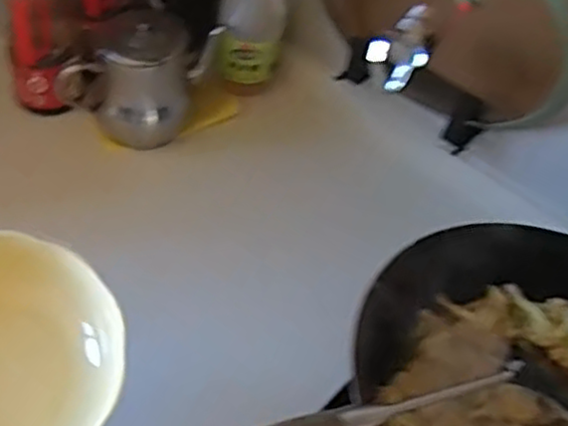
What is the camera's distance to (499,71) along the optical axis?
852 millimetres

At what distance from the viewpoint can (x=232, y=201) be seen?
2.910 ft

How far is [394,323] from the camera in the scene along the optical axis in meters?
0.655

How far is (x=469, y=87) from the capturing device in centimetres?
88.2

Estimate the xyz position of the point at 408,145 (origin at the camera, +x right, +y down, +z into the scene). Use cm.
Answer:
(15.0, -8.8, 90.6)

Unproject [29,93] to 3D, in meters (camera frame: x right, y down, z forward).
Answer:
(-0.339, -0.158, 0.866)

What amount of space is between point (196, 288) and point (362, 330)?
30.6 cm

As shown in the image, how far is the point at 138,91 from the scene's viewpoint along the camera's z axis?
84.1 cm

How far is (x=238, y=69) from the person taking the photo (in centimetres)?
95.0

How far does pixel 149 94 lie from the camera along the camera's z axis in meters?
0.842

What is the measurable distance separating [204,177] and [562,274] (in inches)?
16.12

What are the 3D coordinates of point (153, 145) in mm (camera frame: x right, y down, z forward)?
(-176, -90, 907)

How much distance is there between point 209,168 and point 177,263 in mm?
130

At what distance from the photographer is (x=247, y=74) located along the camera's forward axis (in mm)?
956

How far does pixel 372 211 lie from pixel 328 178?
2.64 inches

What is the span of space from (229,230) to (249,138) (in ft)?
0.412

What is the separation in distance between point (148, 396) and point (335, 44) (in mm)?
503

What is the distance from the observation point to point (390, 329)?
0.651 metres
